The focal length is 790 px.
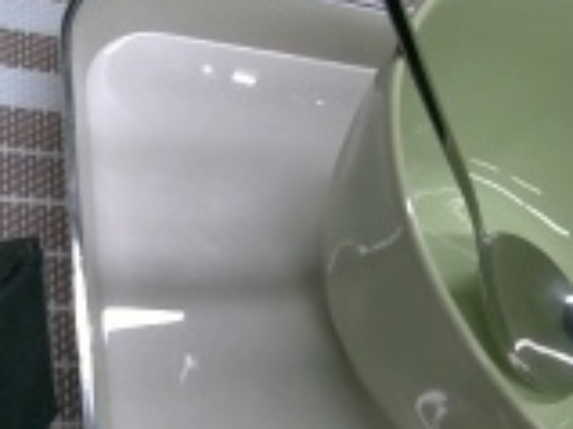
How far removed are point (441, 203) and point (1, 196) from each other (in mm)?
113

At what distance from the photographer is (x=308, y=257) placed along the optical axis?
198 mm

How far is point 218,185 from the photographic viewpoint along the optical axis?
0.645ft

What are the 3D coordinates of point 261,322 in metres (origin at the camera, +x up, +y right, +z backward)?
(-0.026, -0.006, -0.184)

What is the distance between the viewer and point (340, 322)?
169 millimetres

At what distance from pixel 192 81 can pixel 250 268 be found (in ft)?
0.18

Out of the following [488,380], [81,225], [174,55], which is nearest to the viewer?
[488,380]

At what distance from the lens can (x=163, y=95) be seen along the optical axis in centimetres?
20.2

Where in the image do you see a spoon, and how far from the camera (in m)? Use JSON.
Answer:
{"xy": [524, 315], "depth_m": 0.197}

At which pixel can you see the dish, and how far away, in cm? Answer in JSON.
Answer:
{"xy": [174, 387], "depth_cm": 16.7}

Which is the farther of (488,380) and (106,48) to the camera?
(106,48)

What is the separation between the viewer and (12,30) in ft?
0.64

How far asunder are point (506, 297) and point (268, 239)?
0.204 feet

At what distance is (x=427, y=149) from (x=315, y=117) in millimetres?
34

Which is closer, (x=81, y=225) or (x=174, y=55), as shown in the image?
(x=81, y=225)

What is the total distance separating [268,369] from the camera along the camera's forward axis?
179 millimetres

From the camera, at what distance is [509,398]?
4.74 inches

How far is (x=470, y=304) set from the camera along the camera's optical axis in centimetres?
20.6

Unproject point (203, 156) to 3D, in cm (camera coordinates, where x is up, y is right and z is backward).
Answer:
(1.4, -2.1, -19.9)
